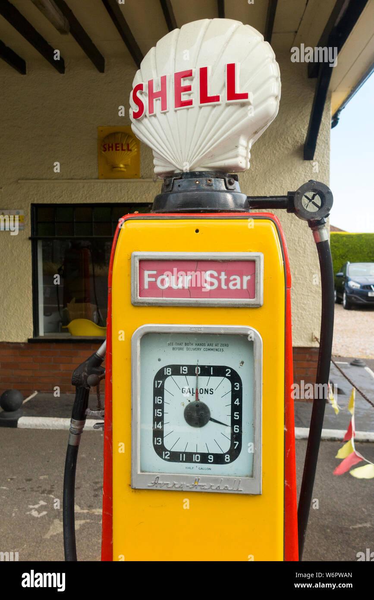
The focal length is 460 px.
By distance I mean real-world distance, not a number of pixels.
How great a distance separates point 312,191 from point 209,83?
1.45 feet

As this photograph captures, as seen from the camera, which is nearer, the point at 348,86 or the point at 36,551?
the point at 36,551

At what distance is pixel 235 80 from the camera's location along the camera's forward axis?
131 centimetres

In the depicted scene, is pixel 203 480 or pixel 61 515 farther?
pixel 61 515

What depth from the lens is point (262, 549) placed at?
4.16 ft

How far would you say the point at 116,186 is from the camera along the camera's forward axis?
531cm

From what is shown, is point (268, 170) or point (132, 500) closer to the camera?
point (132, 500)

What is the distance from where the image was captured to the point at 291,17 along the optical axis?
4430 millimetres

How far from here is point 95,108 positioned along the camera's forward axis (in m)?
5.27

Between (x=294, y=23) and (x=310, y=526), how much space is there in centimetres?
449

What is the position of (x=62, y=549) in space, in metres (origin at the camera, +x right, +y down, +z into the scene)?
(-0.78, 1.55, 2.87)

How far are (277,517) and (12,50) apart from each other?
5.49 metres

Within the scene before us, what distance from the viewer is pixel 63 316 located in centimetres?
585

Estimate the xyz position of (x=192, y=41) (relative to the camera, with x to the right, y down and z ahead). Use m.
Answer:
(0.02, -0.76, 1.36)

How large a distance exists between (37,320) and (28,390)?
85 centimetres

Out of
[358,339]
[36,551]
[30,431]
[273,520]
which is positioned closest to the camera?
[273,520]

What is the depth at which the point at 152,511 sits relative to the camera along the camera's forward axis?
129cm

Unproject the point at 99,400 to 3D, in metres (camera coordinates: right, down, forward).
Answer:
(-0.31, 0.36, 1.65)

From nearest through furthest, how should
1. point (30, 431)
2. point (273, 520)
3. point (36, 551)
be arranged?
point (273, 520), point (36, 551), point (30, 431)

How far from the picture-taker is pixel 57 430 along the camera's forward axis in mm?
4668

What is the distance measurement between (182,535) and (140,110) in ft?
4.16

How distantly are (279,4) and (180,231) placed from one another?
13.1 ft

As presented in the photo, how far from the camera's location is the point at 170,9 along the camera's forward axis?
4.14 metres
